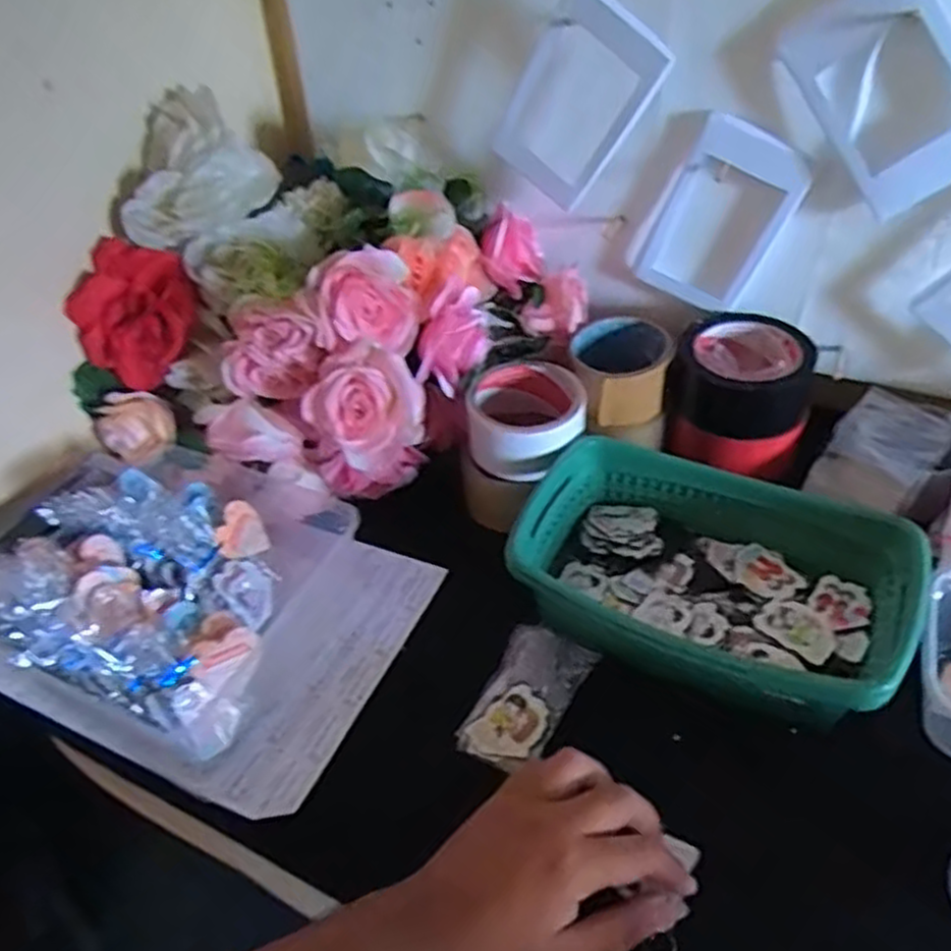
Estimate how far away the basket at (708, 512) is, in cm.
52.9
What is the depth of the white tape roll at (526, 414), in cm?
60.5
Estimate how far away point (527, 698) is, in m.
0.502
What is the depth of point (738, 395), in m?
0.596
